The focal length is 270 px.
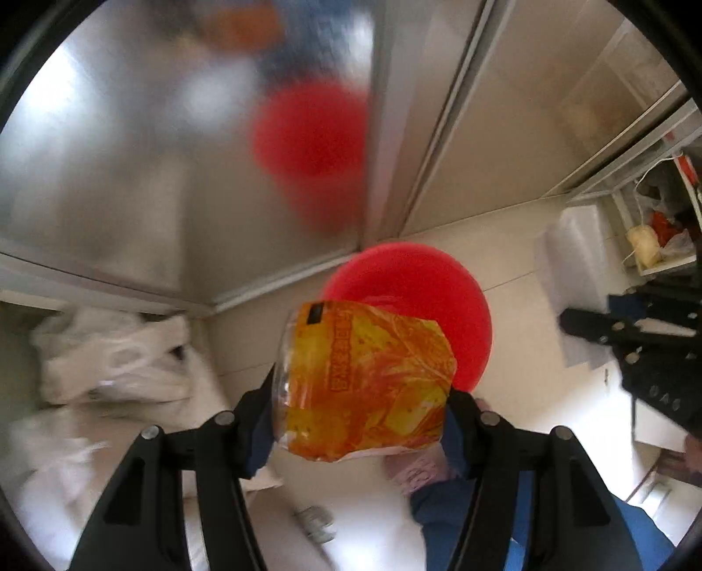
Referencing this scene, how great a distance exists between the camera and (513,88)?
0.141 metres

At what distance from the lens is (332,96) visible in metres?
0.131

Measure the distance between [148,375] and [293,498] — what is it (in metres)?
0.414

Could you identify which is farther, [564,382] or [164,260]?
[564,382]

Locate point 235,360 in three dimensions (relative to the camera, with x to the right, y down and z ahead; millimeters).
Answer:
(-243, 135, 489)

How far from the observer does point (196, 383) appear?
0.365 meters

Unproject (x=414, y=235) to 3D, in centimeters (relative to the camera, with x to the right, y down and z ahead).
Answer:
(11.8, -11.6, 51.9)

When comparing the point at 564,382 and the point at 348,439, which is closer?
the point at 348,439

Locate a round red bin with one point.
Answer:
[460,303]

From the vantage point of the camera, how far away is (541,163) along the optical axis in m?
0.311

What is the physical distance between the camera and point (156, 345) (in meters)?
0.321

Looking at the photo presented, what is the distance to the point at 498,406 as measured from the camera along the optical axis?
48.4 centimetres

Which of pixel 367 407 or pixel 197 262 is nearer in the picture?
pixel 367 407

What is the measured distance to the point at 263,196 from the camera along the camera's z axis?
22.2cm

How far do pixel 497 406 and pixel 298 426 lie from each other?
564mm

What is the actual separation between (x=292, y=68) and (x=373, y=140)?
10.2cm

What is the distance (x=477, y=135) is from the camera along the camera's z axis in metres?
0.215

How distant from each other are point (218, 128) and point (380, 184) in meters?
0.185
